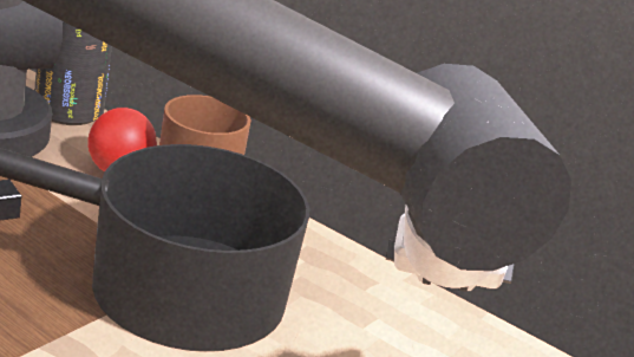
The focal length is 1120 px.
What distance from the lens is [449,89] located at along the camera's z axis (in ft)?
2.029

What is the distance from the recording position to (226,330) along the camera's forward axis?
877 mm

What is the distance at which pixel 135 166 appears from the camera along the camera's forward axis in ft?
3.120

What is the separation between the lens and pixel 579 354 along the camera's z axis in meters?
2.458

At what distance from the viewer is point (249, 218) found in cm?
99.7

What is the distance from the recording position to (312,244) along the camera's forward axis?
1058mm

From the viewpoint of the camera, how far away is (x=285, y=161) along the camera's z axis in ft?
9.765

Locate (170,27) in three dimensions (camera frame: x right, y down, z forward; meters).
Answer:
(-0.077, -0.079, 0.587)

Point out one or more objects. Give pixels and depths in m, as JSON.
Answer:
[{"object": "ball", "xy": [118, 135], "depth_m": 1.055}, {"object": "pot", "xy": [176, 209], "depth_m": 1.001}]

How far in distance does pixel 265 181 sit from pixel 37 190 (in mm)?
226

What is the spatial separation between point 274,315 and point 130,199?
16.6 centimetres

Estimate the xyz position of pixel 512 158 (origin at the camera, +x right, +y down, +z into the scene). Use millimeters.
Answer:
(100, -10, 577)

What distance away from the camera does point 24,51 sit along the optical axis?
1.038m
